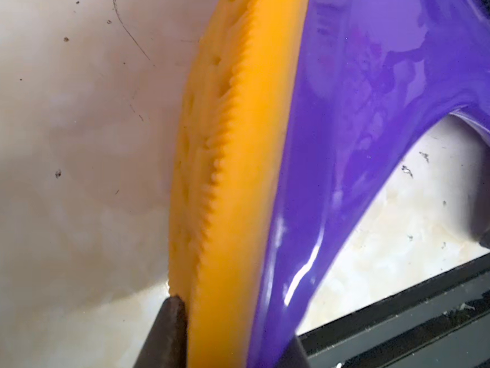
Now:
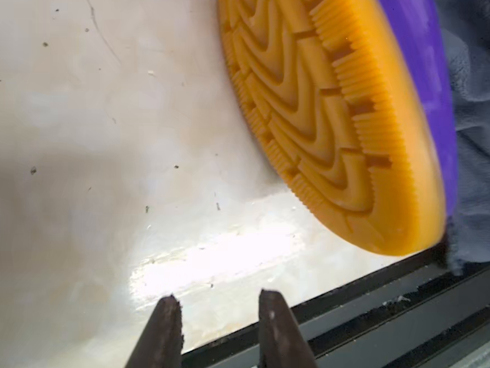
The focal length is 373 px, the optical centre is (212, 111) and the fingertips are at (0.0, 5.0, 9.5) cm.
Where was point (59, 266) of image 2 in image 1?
[88, 275]
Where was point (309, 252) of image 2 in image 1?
[358, 256]
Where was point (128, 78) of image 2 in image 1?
[154, 71]
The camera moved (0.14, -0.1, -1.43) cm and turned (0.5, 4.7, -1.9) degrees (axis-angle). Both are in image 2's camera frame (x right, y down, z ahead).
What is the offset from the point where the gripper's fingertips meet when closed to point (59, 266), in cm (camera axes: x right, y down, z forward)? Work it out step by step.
In image 1: (88, 275)
Lens distortion: small
Without the rotation = (88, 275) rotated by (-0.5, -4.7, 1.9) degrees = (47, 279)
Disparity in y = 279 - 266 = 13 px
Pixels from centre = 279 - 111 = 168 px
Depth = (focal length * move down - pixels from centre * move ahead) / disparity = (373 * (-0.1) - 168 * (-1.43)) / 13 = (-37.3 - (-240.24)) / 13 = 202.94 / 13 = 15.6 cm
Right of the camera: about -6.4 cm
Down from the camera: about 6.1 cm
Offset = (right, down, depth) - fingertips = (-6.4, 6.1, 15.6) - (0.0, 5.0, 9.5) = (-6.4, 1.1, 6.1) cm
Would the fingertips close on that exact spot? no
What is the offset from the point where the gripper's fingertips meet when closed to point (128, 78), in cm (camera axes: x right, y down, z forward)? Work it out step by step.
In image 1: (154, 71)
Lens distortion: small
Without the rotation = (154, 71) rotated by (-0.5, -4.7, 1.9) degrees = (124, 71)
Disparity in y = 71 - 78 = -7 px, too small to triangulate
Depth: about 16.6 cm
Right of the camera = (x - centre x) * depth / focal length = (128 - 212) * 16.6 / 373 = -3.7 cm
Down from the camera = (y - centre y) * depth / focal length = (78 - 111) * 16.6 / 373 = -1.5 cm
Offset = (right, down, depth) - fingertips = (-3.7, -1.5, 16.6) - (0.0, 5.0, 9.5) = (-3.7, -6.5, 7.1) cm
Would the fingertips close on that exact spot? no
